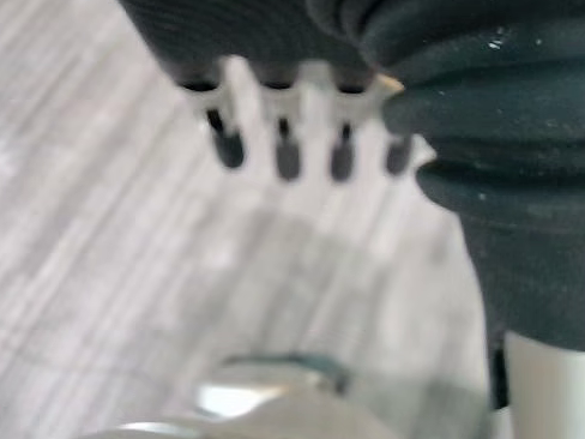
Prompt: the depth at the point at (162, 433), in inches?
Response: 6.5 in

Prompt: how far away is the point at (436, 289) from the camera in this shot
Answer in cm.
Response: 57.2 cm

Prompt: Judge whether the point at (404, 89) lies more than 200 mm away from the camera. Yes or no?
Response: No

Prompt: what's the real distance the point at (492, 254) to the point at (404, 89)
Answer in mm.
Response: 36 mm

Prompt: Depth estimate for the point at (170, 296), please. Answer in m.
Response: 0.532 m

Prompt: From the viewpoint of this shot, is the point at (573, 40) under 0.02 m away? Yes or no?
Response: No

